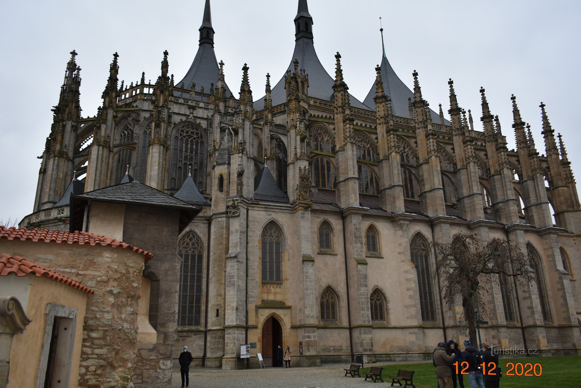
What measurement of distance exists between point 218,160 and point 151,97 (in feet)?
40.6

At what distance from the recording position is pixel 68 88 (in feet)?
117

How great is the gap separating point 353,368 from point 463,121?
1326 inches

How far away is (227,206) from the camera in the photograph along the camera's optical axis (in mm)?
24673

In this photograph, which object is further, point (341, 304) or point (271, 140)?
point (271, 140)

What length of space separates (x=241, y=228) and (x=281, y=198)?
362 cm

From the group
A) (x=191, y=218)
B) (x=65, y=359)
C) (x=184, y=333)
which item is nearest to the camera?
(x=65, y=359)

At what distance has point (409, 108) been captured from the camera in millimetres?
43464

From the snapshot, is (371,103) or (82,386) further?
(371,103)

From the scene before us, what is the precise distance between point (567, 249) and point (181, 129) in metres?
32.4

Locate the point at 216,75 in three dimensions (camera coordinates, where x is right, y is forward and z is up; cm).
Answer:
(-716, 4331, 1139)

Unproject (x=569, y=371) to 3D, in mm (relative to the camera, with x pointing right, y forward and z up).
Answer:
(10078, 16215, -6388)

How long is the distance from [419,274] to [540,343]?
379 inches

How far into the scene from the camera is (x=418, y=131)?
107 feet

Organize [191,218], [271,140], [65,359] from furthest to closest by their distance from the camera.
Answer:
[271,140], [191,218], [65,359]

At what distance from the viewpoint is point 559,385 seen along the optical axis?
12.5 meters

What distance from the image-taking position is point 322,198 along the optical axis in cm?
2969

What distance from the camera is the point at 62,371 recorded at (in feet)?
29.2

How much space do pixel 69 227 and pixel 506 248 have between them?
69.6 ft

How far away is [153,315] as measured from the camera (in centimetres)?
1313

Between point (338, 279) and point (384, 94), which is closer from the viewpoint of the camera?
point (338, 279)

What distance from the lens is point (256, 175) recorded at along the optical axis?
30.0m

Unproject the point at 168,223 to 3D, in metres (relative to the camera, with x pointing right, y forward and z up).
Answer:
(-3.73, 13.75, -0.90)
